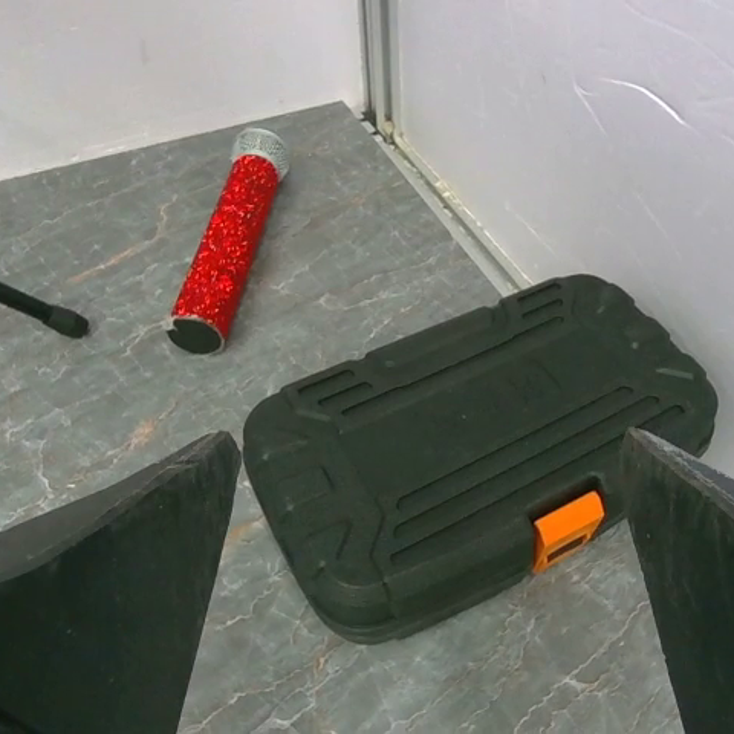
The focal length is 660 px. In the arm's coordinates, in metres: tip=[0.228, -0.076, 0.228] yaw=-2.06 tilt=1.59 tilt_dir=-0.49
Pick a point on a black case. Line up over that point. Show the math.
Black case: pixel (451, 435)
Going straight down, the gripper lands at: (429, 702)
Gap right in the image ≈ 0.011 m
Gap up in the image ≈ 0.111 m
Image right, in the arm's axes = (cos(yaw), sin(yaw)) = (cos(-2.06), sin(-2.06)) = (-0.470, -0.883)
Image up, in the arm's axes = (-sin(yaw), cos(yaw)) = (0.883, -0.470)
Move = gap right × image right + gap up × image up = 0.011 × (-0.470, -0.883) + 0.111 × (0.883, -0.470) = (0.093, -0.062) m
New position = tip + move = (0.228, -0.076) + (0.093, -0.062) = (0.321, -0.138) m
Distance to move = √(0.093² + (-0.062)²) = 0.112 m
Lined up before the move (within 0.02 m)? 0.112 ≥ 0.02, so no
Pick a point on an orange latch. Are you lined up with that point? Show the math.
Orange latch: pixel (568, 526)
Going straight down, the gripper lands at: (429, 702)
Gap right in the image ≈ 0.065 m
Gap up in the image ≈ 0.062 m
Image right, in the arm's axes = (cos(yaw), sin(yaw)) = (cos(-2.06), sin(-2.06)) = (-0.470, -0.883)
Image up, in the arm's axes = (-sin(yaw), cos(yaw)) = (0.883, -0.470)
Move = gap right × image right + gap up × image up = 0.065 × (-0.470, -0.883) + 0.062 × (0.883, -0.470) = (0.024, -0.087) m
New position = tip + move = (0.228, -0.076) + (0.024, -0.087) = (0.252, -0.163) m
Distance to move = √(0.024² + (-0.087)²) = 0.090 m
Lined up (within 0.02 m)? 0.090 ≥ 0.02, so no
